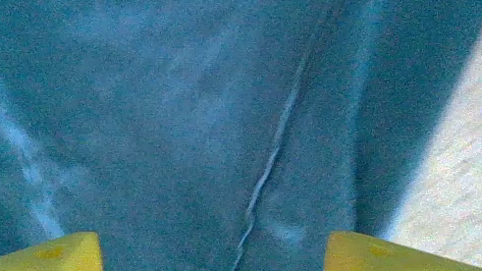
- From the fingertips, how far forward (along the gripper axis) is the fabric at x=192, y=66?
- The fabric at x=192, y=66: 117 mm.
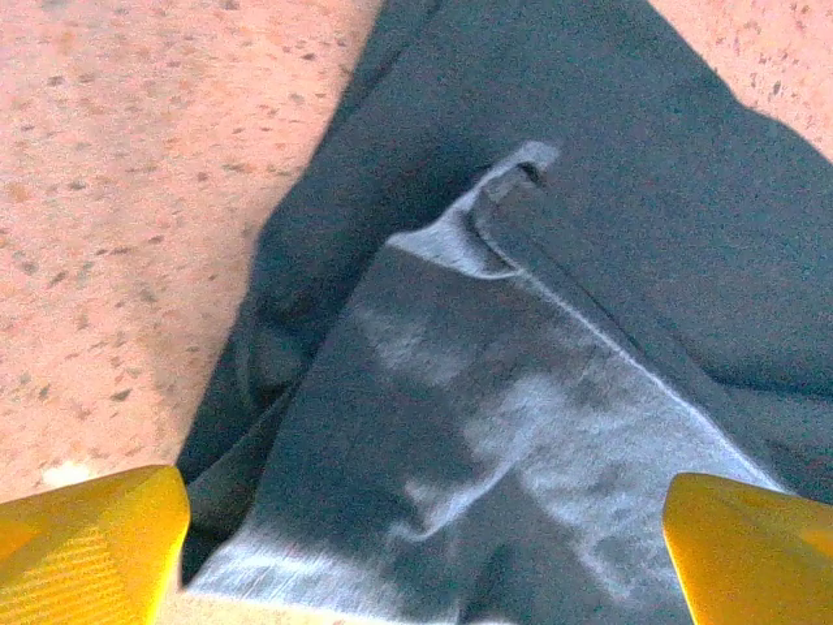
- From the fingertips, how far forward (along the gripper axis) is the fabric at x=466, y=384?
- The fabric at x=466, y=384: 44 mm.
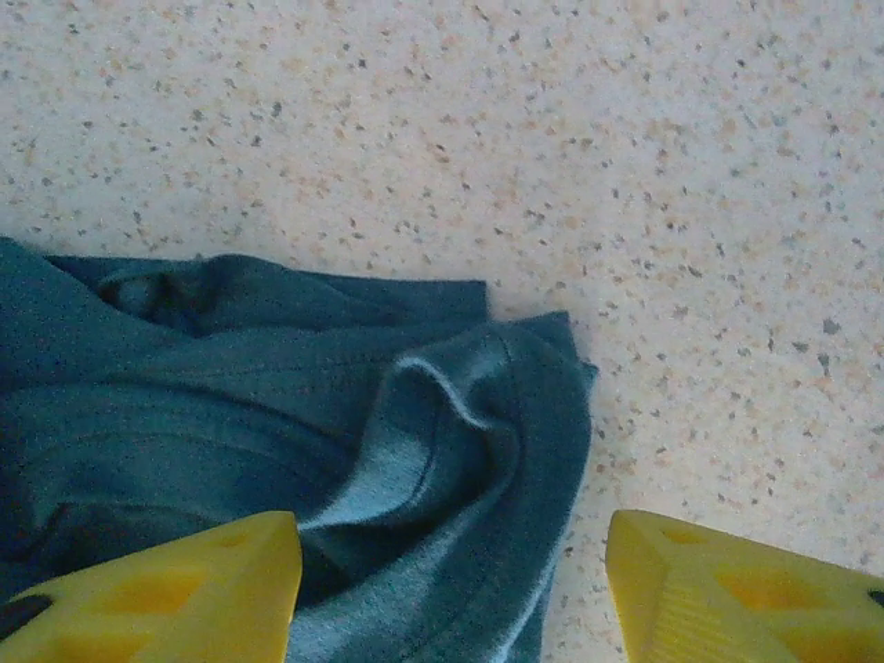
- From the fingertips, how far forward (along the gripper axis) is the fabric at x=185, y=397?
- The fabric at x=185, y=397: 50 mm.
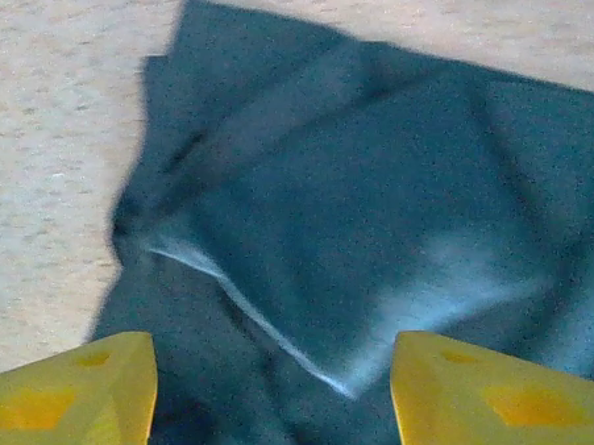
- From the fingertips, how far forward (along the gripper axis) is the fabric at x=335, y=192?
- The fabric at x=335, y=192: 99 mm.
